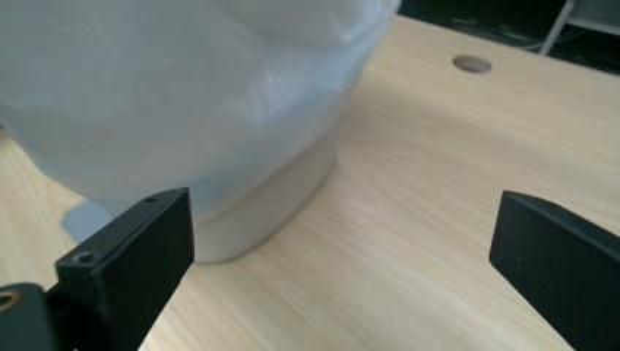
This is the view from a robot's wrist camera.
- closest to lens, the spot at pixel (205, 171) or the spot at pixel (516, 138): The spot at pixel (205, 171)
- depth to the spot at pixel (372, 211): 24.9 centimeters
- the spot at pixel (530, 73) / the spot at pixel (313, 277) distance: 37.7 centimeters
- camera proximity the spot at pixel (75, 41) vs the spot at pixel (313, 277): The spot at pixel (75, 41)
